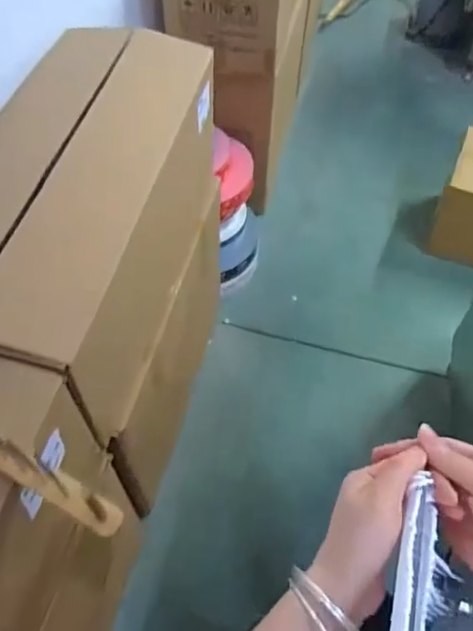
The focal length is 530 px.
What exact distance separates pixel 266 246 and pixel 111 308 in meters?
1.008

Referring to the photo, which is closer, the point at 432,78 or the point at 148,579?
the point at 148,579

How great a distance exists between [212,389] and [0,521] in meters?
0.963

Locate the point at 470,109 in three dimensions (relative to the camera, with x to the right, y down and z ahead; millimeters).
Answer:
(997, -886, 2290)

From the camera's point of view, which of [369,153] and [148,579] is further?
[369,153]

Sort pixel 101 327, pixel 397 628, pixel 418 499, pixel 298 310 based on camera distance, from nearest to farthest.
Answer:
pixel 397 628, pixel 418 499, pixel 101 327, pixel 298 310

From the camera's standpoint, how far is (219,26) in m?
1.333

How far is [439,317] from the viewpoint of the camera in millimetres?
1639

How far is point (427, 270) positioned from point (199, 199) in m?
0.978

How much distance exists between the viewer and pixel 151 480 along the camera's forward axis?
1304 millimetres

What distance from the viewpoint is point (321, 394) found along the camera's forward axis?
63.45 inches

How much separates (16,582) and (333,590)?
476mm

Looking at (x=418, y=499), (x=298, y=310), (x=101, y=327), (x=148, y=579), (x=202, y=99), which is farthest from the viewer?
(x=298, y=310)

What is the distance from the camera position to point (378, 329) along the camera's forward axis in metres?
1.674

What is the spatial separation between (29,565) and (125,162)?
573mm

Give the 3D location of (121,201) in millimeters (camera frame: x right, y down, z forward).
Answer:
(-168, -168, 762)

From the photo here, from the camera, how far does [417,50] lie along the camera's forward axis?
92.73 inches

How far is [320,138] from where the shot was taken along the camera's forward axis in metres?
2.089

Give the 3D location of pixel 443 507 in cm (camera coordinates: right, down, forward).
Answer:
(14.6, 13.5, 39.0)

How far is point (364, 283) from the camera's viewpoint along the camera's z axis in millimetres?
1754

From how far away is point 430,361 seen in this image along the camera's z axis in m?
1.599

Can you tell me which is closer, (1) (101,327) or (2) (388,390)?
(1) (101,327)

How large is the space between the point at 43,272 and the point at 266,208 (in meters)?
1.246
